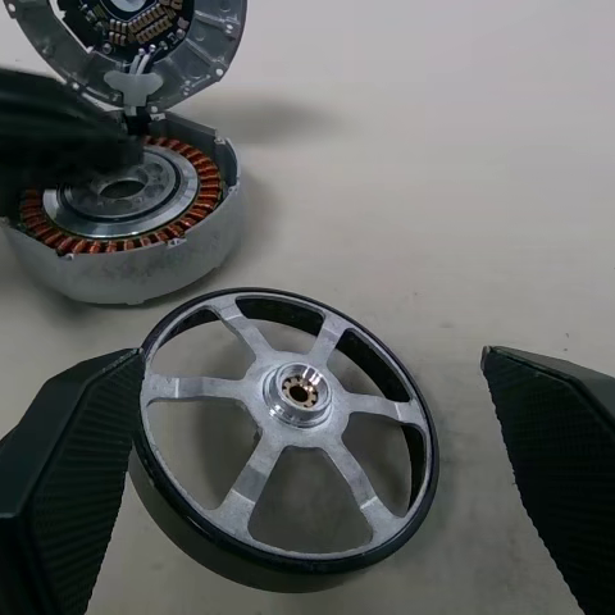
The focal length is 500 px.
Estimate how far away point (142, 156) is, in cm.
20.1
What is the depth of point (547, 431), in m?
0.080
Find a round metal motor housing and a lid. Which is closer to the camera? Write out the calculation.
Round metal motor housing: pixel (135, 276), depth ~ 17.8 cm
Lid: pixel (149, 54), depth ~ 21.3 cm
Depths: 17.8 < 21.3
Closer: round metal motor housing
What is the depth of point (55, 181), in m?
0.184
